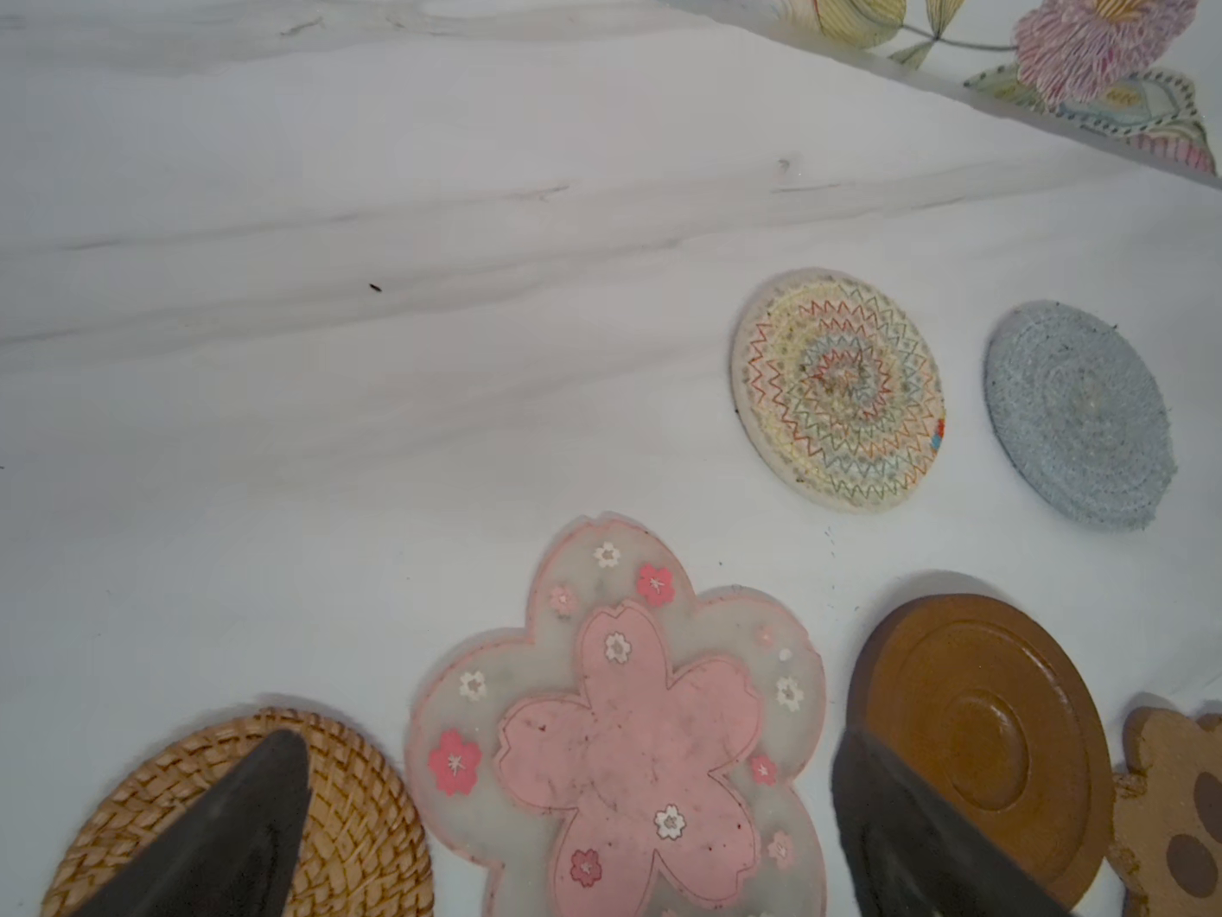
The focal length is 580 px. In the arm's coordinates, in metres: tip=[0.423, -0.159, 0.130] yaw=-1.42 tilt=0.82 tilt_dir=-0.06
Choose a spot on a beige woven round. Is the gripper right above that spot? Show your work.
Beige woven round: at (363, 888)
Spot straight below the gripper: (492, 706)
Offset right in the picture ≈ -0.038 m
Offset up in the picture ≈ -0.046 m
Picture right, in the arm's axes = (cos(yaw), sin(yaw)) = (cos(-1.42), sin(-1.42)) = (0.150, -0.989)
Picture up, in the arm's axes = (-sin(yaw), cos(yaw)) = (0.989, 0.150)
Move = offset right · picture right + offset up · picture up = -0.038 · (0.150, -0.989) + (-0.046) · (0.989, 0.150) = (-0.051, 0.031) m
Goal = tip + move = (0.423, -0.159) + (-0.051, 0.031) = (0.372, -0.128) m
Length of the move = √((-0.051)² + 0.031²) = 0.060 m
Lined up (within 0.02 m)? 0.060 ≥ 0.02, so no
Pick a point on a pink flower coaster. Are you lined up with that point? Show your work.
Pink flower coaster: at (610, 741)
Spot straight below the gripper: (492, 706)
Offset right in the picture ≈ 0.042 m
Offset up in the picture ≈ -0.011 m
Picture right, in the arm's axes = (cos(yaw), sin(yaw)) = (cos(-1.42), sin(-1.42)) = (0.150, -0.989)
Picture up, in the arm's axes = (-sin(yaw), cos(yaw)) = (0.989, 0.150)
Move = offset right · picture right + offset up · picture up = 0.042 · (0.150, -0.989) + (-0.011) · (0.989, 0.150) = (-0.005, -0.043) m
Goal = tip + move = (0.423, -0.159) + (-0.005, -0.043) = (0.418, -0.202) m
Length of the move = √((-0.005)² + (-0.043)²) = 0.043 m
Lined up (within 0.02 m)? 0.043 ≥ 0.02, so no
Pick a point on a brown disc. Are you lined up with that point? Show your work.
Brown disc: at (968, 690)
Spot straight below the gripper: (492, 706)
Offset right in the picture ≈ 0.186 m
Offset up in the picture ≈ 0.001 m
Picture right, in the arm's axes = (cos(yaw), sin(yaw)) = (cos(-1.42), sin(-1.42)) = (0.150, -0.989)
Picture up, in the arm's axes = (-sin(yaw), cos(yaw)) = (0.989, 0.150)
Move = offset right · picture right + offset up · picture up = 0.186 · (0.150, -0.989) + 0.001 · (0.989, 0.150) = (0.029, -0.184) m
Goal = tip + move = (0.423, -0.159) + (0.029, -0.184) = (0.452, -0.343) m
Length of the move = √(0.029² + (-0.184)²) = 0.186 m
Lined up (within 0.02 m)? 0.186 ≥ 0.02, so no
